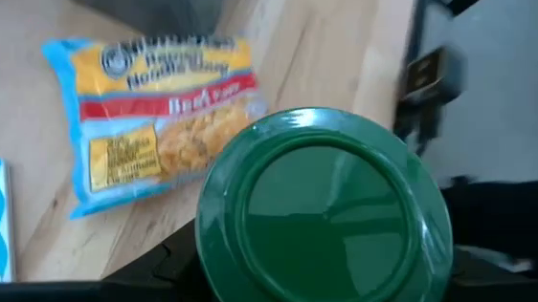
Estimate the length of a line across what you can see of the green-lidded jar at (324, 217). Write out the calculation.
Physical size: about 5.0 cm
Edges: (196, 217), (449, 217)
Apparent size = 449 - 196 = 253 px
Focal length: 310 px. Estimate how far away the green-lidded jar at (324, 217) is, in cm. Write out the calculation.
Depth = focal length * physical size / apparent size = 310 * 5.0 / 253 = 6.1 cm
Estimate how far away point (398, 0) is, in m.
0.338
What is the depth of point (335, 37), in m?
0.297
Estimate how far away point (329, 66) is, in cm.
28.6
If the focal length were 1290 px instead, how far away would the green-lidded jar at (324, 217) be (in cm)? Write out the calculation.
Depth = focal length * physical size / apparent size = 1290 * 5.0 / 253 = 25.5 cm
